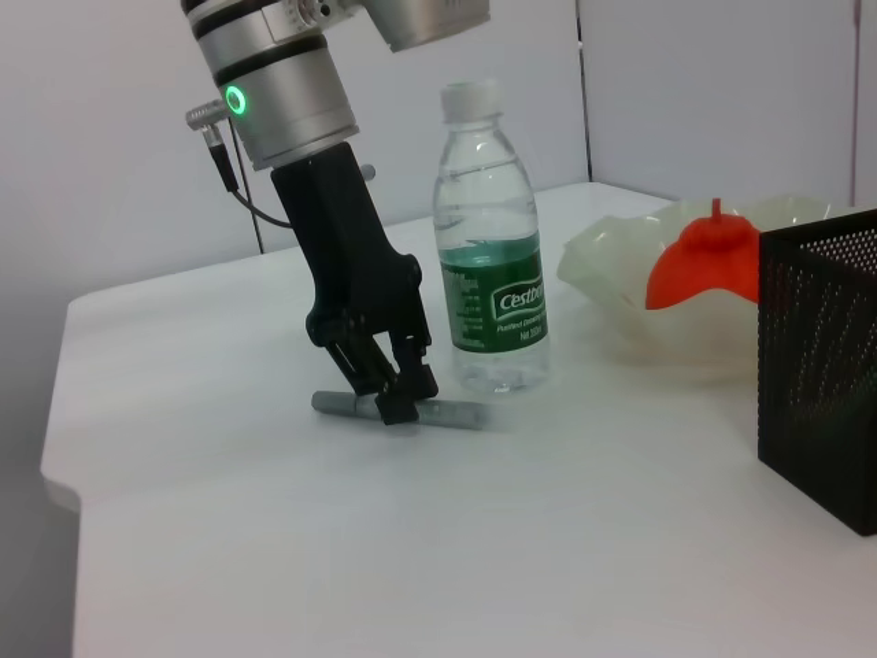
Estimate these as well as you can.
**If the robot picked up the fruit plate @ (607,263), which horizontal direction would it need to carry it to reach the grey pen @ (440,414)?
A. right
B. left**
B.

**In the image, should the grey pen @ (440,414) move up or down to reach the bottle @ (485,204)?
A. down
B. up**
B.

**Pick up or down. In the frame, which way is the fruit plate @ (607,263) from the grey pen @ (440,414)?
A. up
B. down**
A.

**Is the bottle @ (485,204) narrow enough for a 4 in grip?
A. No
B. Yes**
B.

